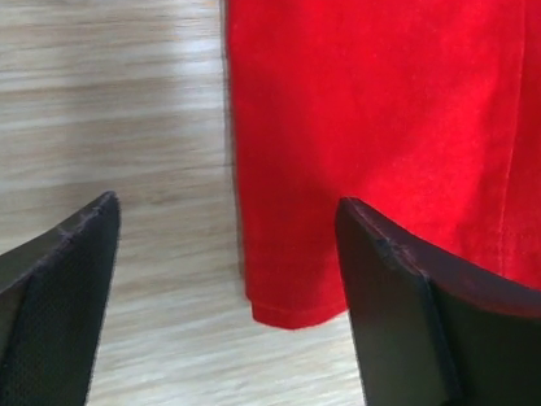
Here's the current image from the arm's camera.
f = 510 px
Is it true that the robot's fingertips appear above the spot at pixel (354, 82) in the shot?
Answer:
No.
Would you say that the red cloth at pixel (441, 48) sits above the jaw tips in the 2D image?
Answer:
Yes.
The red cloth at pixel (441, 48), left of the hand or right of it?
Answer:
Right.
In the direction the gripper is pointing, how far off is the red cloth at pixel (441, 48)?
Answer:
5.3 centimeters.
